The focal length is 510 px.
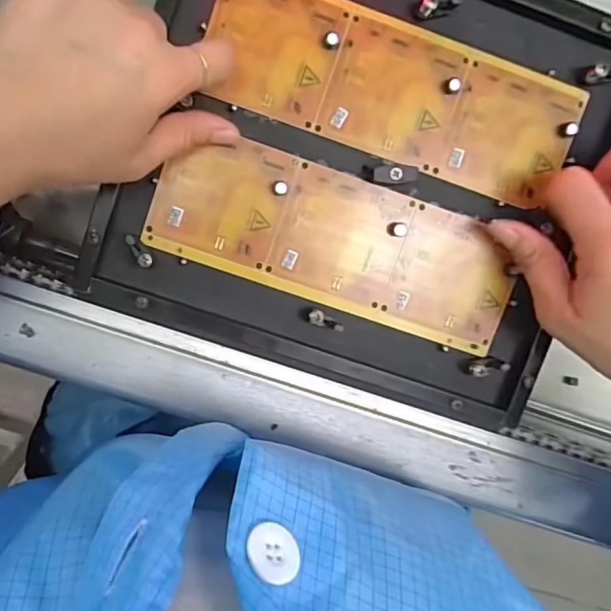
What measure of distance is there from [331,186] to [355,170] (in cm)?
1.6

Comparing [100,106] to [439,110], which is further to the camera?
[439,110]

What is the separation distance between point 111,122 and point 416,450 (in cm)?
24.7

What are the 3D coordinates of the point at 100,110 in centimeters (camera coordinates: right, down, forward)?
(-8.6, -8.2, 19.8)

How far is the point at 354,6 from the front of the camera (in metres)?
0.274

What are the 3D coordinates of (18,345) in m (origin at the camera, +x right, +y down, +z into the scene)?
(-0.159, 0.022, 0.261)

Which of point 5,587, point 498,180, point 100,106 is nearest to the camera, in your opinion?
point 5,587

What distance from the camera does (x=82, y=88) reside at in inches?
7.52

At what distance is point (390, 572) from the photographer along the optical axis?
20.0cm

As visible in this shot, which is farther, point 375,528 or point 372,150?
point 372,150

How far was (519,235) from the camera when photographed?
0.962ft

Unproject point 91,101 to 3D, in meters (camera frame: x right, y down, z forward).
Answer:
(-0.089, -0.085, 0.195)

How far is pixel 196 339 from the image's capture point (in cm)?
28.7

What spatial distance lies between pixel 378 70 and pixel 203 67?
4.20 inches

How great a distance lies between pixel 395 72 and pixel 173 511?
0.247m

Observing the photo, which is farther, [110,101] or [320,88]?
[320,88]

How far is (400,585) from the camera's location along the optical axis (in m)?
0.198

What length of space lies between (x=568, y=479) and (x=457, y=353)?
10.6cm

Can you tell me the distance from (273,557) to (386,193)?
19.8 cm

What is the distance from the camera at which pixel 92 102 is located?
0.195m

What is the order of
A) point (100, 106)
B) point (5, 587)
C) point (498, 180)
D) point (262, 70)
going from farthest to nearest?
1. point (498, 180)
2. point (262, 70)
3. point (100, 106)
4. point (5, 587)

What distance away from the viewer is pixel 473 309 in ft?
1.035

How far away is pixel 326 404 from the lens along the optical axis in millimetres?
303
